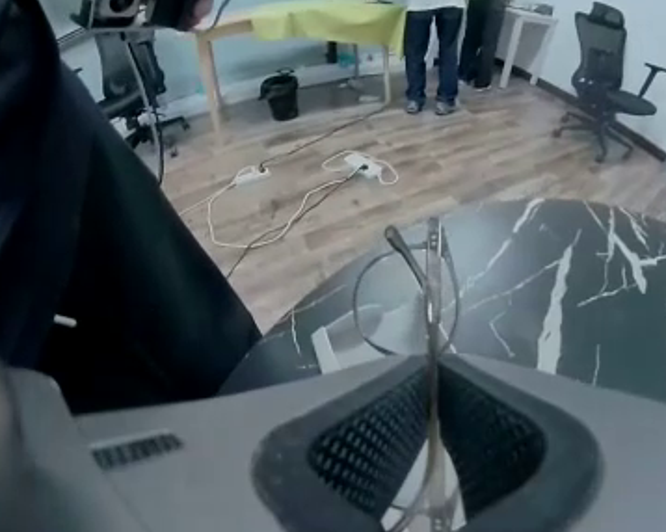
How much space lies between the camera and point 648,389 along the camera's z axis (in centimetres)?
14.0

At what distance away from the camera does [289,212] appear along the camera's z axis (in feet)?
4.337

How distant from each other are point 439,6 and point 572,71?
159.2 cm

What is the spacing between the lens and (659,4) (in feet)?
1.624

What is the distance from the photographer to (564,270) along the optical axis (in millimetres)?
224

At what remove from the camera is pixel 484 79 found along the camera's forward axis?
1875 millimetres

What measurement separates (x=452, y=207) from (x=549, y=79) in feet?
7.285

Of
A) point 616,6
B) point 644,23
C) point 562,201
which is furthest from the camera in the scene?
point 616,6

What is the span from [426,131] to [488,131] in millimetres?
458

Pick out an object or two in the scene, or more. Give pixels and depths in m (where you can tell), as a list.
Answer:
- glasses [426, 302]
- case [330, 339]: 0.231 m
- yellow-green table [315, 19]: 1.279 m

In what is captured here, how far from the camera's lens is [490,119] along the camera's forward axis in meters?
1.638

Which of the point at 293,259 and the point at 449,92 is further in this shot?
the point at 449,92

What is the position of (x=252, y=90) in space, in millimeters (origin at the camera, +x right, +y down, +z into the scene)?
(-749, -1382, 2108)

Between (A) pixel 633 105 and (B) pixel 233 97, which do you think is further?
(B) pixel 233 97

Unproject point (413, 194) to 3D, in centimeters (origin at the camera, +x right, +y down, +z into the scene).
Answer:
(38.2, -34.6, 129.0)

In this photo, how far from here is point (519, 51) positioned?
1.934m

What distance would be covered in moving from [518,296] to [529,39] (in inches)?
127.68

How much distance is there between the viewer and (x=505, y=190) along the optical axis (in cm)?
122.5
